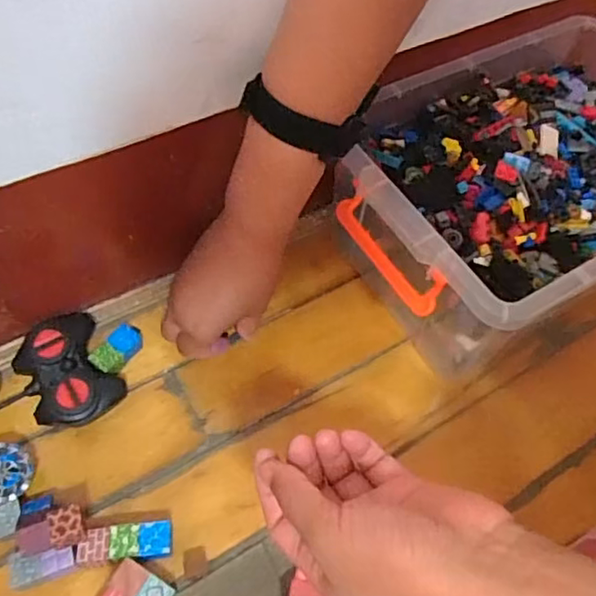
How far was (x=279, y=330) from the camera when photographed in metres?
0.544

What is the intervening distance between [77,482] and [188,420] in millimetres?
91

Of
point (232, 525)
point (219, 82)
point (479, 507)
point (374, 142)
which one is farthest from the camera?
point (374, 142)

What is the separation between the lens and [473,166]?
48.1cm

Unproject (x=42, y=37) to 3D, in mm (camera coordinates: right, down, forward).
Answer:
(-137, -139, 320)

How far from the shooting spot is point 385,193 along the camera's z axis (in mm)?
443

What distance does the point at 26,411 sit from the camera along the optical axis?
492 millimetres

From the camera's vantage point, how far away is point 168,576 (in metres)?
0.443

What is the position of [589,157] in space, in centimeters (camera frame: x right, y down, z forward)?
(23.7, -11.5, 48.9)

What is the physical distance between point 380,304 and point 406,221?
0.151 metres

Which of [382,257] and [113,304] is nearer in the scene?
[382,257]

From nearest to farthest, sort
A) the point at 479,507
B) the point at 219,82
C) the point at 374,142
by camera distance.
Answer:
the point at 479,507, the point at 219,82, the point at 374,142

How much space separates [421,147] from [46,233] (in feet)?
1.060

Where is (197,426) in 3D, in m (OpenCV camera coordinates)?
(-0.080, 0.102, 0.501)

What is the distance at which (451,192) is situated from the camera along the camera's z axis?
472mm

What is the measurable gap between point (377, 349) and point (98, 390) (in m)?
0.233

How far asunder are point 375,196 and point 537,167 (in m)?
0.146

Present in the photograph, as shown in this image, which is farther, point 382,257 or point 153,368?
point 153,368

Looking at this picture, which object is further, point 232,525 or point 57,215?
point 57,215

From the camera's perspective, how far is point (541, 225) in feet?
1.525

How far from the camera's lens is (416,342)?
538mm

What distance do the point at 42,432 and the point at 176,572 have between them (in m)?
0.151

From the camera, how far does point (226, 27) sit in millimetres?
376
